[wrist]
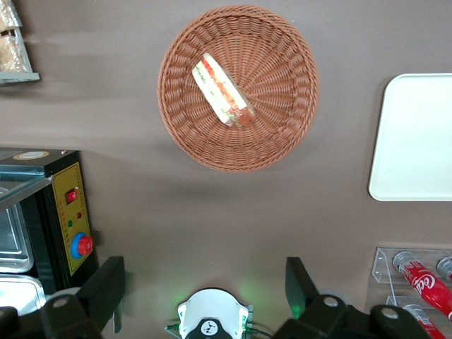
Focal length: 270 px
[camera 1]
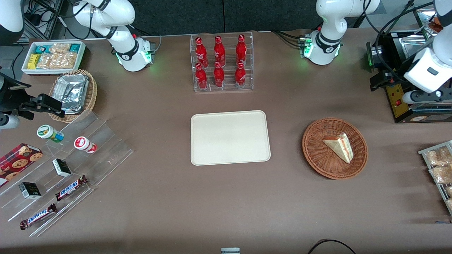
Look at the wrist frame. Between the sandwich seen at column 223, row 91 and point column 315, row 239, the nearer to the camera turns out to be the sandwich seen at column 223, row 91.
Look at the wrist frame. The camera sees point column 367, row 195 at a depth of 0.61m.
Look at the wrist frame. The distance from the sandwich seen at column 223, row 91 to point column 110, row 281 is 0.38m.
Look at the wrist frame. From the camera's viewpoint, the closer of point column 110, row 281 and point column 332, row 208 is point column 110, row 281.
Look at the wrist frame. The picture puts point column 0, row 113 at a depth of 0.58m.
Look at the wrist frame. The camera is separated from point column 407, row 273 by 0.61m.
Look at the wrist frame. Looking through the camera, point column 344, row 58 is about 0.52m away.
